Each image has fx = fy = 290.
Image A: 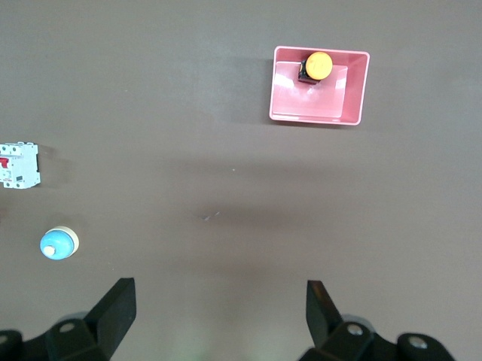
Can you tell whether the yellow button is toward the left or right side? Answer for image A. right
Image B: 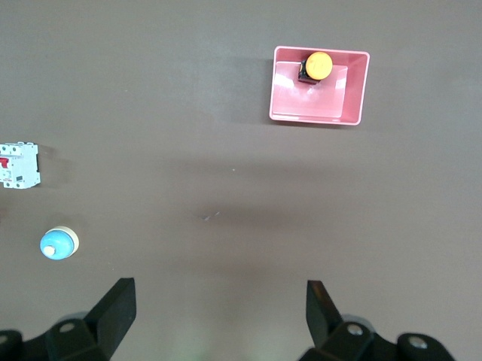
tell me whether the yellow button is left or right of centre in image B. right
